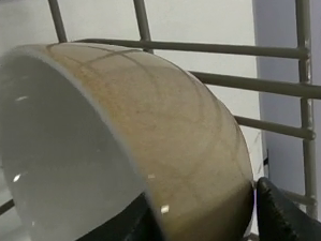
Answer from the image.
The depth of the point at (262, 215) is 124 millimetres.
Weighing the tan bowl at pixel (155, 133) against the point at (33, 118) for camera distance, the nearer is the tan bowl at pixel (155, 133).
The distance between the lens and the point at (204, 201) is 112 millimetres.
The picture puts the point at (231, 230) at a depth of 120 millimetres.
The Euclidean distance from the point at (204, 201) to the tan bowl at pixel (155, 133) measures 23 millimetres.
The point at (115, 15) has a depth from the camera of 279 millimetres.
Along the camera's viewing axis, the point at (129, 97) is 113 millimetres out.
From the viewpoint of this photo, the point at (37, 156) is 193 millimetres away.
